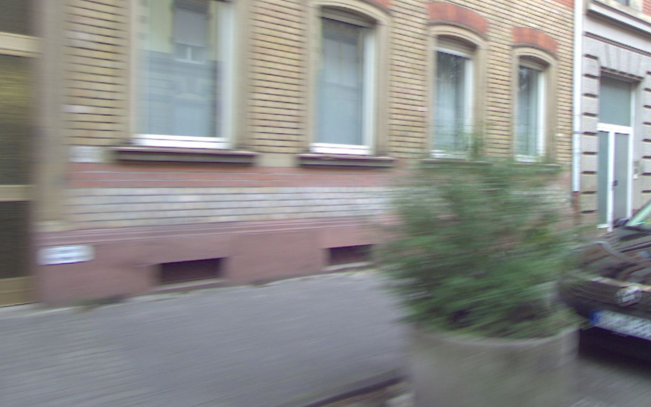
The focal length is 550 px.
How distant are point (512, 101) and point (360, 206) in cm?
671

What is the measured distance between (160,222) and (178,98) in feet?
4.92

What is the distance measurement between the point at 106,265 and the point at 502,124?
6.35m

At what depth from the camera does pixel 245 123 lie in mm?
6457

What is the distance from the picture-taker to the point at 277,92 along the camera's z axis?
667cm

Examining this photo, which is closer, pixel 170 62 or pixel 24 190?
pixel 24 190

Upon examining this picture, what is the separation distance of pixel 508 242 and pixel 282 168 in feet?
14.2

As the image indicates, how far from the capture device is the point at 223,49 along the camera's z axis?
647cm

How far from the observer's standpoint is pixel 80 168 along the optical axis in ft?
18.3

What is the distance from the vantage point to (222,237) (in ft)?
20.6

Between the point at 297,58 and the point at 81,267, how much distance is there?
10.6 ft

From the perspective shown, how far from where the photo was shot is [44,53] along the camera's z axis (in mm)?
5374

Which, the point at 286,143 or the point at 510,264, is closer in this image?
the point at 286,143

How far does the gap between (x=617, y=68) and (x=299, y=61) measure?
7496 mm

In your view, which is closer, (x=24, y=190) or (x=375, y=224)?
(x=375, y=224)

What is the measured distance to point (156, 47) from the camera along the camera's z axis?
648 cm

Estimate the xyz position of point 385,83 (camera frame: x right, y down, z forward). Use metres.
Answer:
(0.83, -1.61, 7.55)

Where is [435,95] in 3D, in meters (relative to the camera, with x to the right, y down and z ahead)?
(1.81, -1.72, 8.86)

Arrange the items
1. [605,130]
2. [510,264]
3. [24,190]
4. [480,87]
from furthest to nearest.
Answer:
[605,130] → [480,87] → [510,264] → [24,190]

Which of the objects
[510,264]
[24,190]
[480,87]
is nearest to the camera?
[24,190]

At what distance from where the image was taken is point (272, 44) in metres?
6.57

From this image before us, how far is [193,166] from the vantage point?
244 inches

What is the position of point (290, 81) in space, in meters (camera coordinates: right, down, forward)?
(-0.41, -1.43, 6.73)
